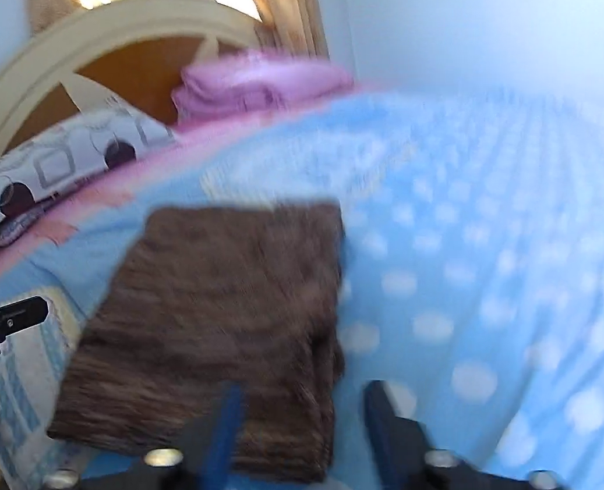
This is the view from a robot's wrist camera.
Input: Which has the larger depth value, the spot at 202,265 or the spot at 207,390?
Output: The spot at 202,265
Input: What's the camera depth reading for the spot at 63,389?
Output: 18.2 cm
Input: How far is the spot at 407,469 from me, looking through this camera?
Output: 6.8 cm
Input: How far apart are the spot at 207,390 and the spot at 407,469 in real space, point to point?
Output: 14.3 cm
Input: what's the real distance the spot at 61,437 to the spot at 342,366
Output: 18.8 cm
